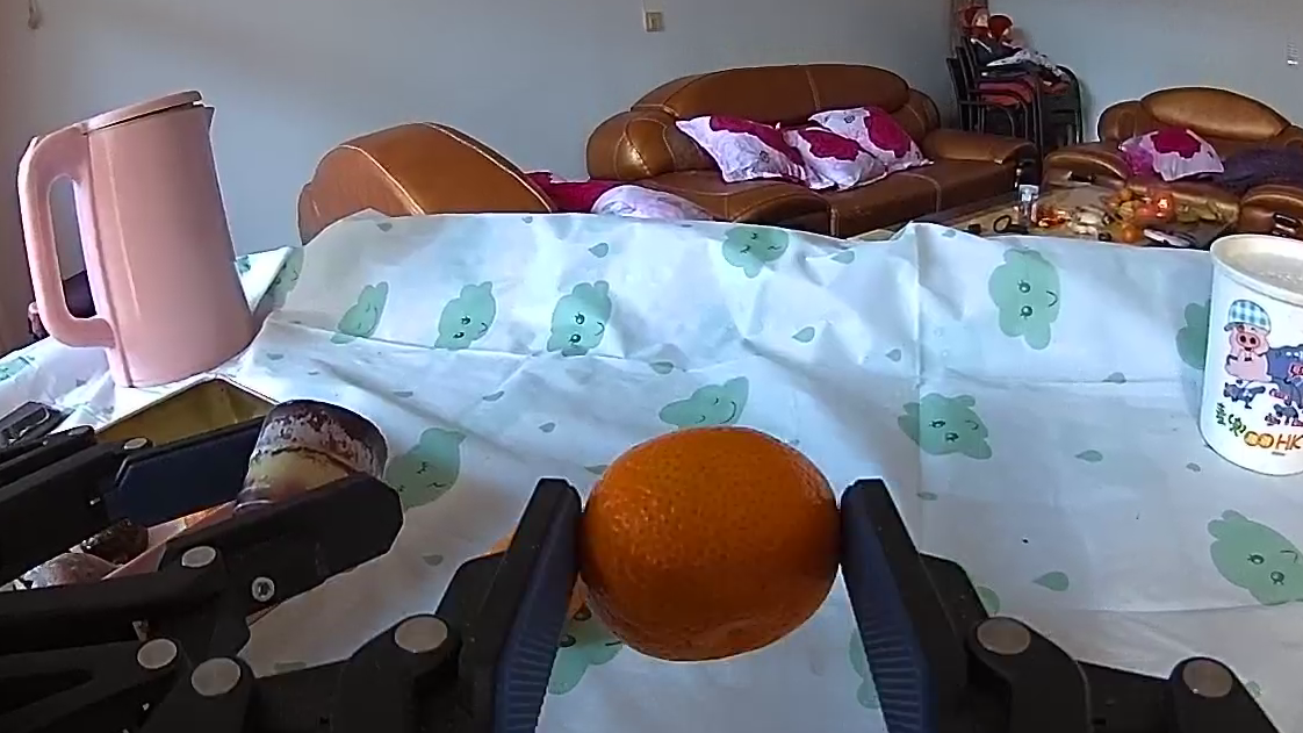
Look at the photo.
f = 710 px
- 3 centimetres: is the orange at (712, 527) wider than that?
- yes
- What's the range from the camera to the cartoon mug? No need to be exact. Spell it out.
- twenty-three centimetres
- At what distance from the camera does the orange at (712, 527) appear? No need to be exact. Spell it out.
- ten centimetres
